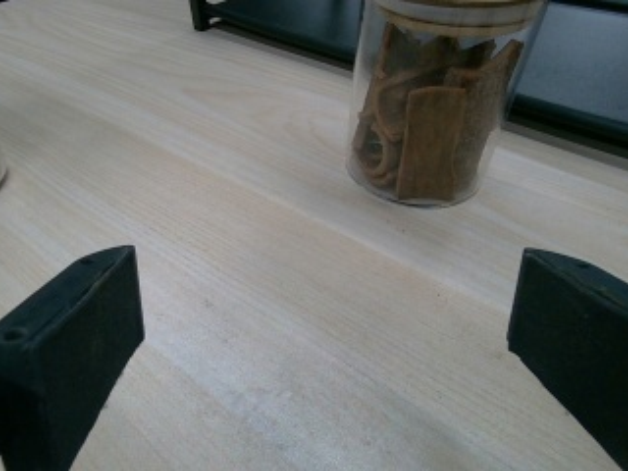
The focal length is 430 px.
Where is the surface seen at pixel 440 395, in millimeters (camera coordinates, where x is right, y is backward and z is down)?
(37, -128, 47)

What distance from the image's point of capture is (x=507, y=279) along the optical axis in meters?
0.161

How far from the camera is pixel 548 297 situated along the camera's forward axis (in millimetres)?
83

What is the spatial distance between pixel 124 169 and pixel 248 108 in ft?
0.266

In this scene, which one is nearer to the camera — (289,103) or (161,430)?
(161,430)

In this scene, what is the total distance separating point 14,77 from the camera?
0.271m

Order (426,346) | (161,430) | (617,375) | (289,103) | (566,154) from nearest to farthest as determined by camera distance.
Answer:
(617,375)
(161,430)
(426,346)
(566,154)
(289,103)

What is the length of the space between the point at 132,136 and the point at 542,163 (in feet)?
0.686

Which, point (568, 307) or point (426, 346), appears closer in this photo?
point (568, 307)

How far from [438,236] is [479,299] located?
0.105ft

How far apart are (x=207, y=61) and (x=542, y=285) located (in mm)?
273

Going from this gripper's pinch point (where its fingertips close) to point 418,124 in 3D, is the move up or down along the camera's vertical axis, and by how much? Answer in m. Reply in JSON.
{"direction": "up", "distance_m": 0.049}

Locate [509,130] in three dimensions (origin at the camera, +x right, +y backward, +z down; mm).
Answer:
(104, -236, -56)

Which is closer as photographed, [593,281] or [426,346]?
[593,281]

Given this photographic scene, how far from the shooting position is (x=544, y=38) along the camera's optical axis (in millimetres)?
307

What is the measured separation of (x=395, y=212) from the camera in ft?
0.607

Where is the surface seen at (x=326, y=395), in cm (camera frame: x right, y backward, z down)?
(0.4, -12.6, 4.7)

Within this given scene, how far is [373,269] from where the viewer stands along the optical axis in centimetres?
16.2

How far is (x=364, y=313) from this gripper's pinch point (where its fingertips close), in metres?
0.043

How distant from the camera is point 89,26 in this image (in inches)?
13.48

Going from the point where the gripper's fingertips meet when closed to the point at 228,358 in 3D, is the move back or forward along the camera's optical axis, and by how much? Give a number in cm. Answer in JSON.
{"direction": "forward", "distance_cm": 2.0}

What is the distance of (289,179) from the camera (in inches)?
7.85

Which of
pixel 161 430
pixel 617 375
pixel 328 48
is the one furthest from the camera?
pixel 328 48

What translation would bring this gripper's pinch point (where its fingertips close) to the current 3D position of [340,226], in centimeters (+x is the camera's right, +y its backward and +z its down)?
(1.0, -6.5, -1.0)

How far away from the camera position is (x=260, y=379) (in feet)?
0.421

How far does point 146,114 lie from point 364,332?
18.1 centimetres

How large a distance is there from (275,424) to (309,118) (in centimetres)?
17.0
